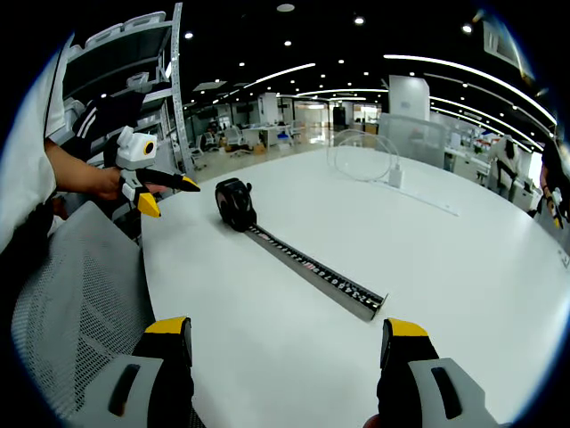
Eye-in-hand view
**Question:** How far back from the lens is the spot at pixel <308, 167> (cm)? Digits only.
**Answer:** 63.3

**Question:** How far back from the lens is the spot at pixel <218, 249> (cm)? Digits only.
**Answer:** 29.0

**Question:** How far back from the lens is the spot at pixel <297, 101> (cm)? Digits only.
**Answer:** 483.4

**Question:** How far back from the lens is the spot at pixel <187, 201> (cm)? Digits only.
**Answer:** 47.7

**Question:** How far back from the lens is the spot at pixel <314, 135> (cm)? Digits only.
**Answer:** 468.5

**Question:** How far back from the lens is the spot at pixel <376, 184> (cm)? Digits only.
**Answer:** 47.5

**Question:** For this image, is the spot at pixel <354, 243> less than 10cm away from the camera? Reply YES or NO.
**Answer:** NO

